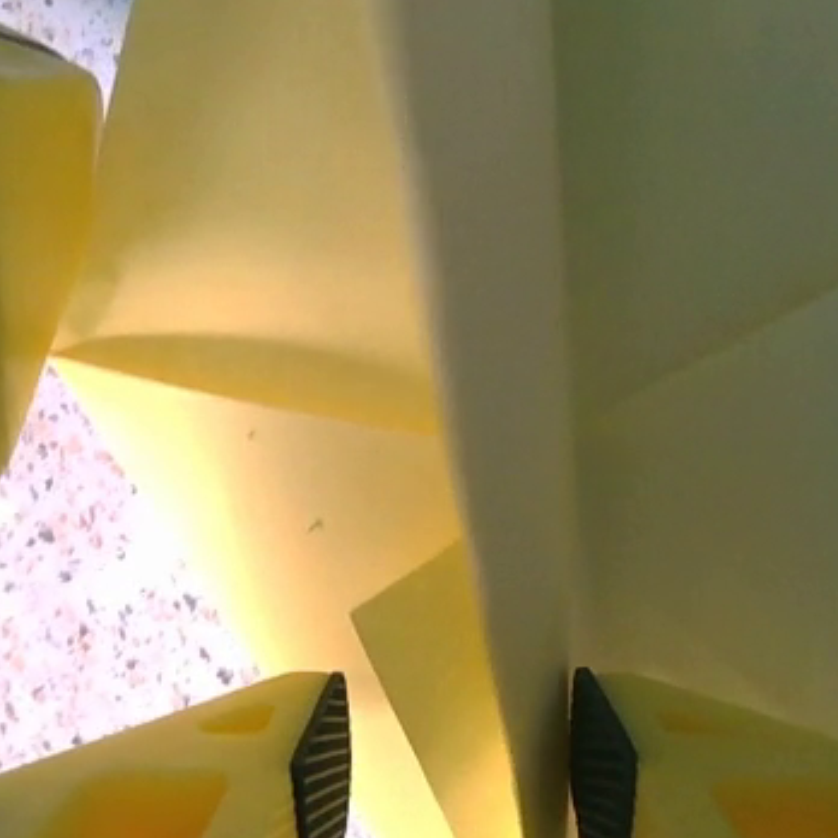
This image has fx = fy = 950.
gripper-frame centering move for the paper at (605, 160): 0.015 m to the right and 0.049 m up
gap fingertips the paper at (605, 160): 0.058 m
